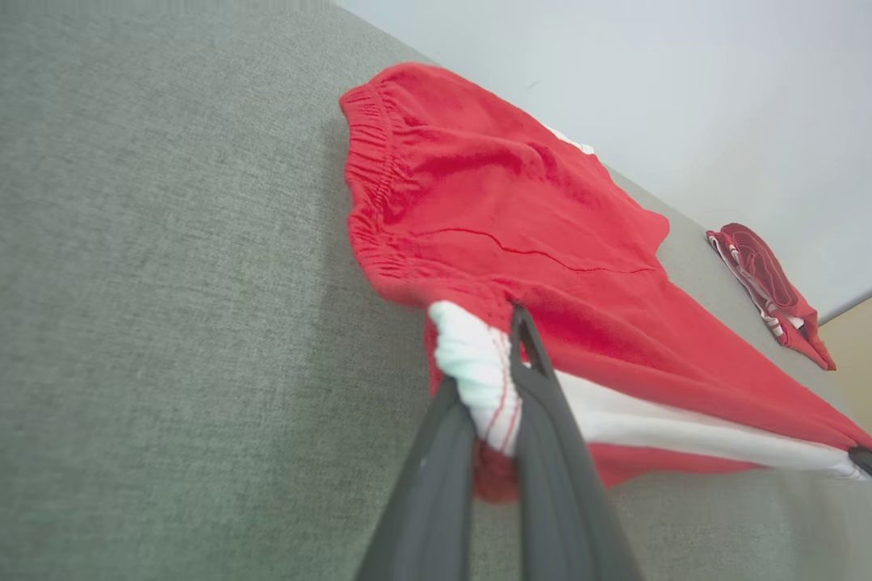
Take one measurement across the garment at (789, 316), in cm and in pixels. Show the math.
True span ≈ 23.4 cm
Edge pixels: (726, 225), (827, 370)
Span in pixels = √((827 - 726)² + (370 - 225)²) = 177 px
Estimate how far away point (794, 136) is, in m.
0.705
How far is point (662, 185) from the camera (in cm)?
75.3
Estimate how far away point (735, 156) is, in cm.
72.5
